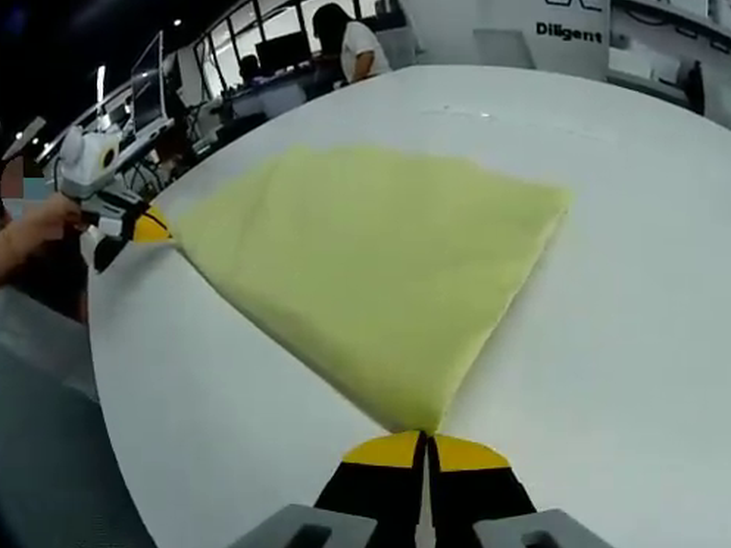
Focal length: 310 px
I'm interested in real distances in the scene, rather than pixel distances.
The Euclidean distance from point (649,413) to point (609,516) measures 53 millimeters.
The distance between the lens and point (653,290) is 127 millimeters.
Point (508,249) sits 171 millimeters from the camera.
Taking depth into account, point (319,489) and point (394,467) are 57 millimeters apart.
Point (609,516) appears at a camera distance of 63 millimeters.
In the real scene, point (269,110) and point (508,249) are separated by 2481 millimeters, point to point.
